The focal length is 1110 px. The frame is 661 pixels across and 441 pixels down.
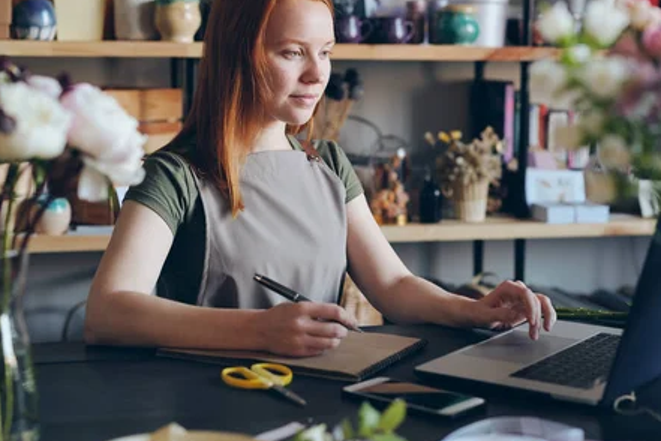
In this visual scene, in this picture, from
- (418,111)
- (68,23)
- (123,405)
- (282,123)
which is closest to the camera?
(123,405)

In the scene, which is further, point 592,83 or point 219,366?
point 219,366

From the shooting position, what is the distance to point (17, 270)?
1.04 metres

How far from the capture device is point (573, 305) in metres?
3.05

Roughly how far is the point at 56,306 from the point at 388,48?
117 centimetres

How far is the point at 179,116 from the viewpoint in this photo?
2.84 meters

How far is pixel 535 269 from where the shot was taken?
3484 millimetres

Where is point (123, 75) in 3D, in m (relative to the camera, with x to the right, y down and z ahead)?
(-0.57, -0.40, 3.09)

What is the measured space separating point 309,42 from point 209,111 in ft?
0.66

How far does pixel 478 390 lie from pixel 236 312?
354 millimetres

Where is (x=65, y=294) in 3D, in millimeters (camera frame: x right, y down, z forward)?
(-743, 208, 3137)

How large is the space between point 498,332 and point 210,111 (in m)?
0.59

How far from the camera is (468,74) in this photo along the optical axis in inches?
131

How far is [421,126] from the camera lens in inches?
130

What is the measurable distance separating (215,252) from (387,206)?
3.99 feet

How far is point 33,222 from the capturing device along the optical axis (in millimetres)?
1039

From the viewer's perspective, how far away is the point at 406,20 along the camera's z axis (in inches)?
117

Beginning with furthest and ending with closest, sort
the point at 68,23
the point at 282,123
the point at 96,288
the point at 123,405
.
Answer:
1. the point at 68,23
2. the point at 282,123
3. the point at 96,288
4. the point at 123,405

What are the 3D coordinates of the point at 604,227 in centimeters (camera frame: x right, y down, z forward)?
(77, 2, 312)

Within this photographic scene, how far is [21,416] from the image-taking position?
3.47 ft

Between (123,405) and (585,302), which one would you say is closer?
(123,405)

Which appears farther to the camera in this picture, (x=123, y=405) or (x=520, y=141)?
(x=520, y=141)

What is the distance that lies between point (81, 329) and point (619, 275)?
5.55 feet
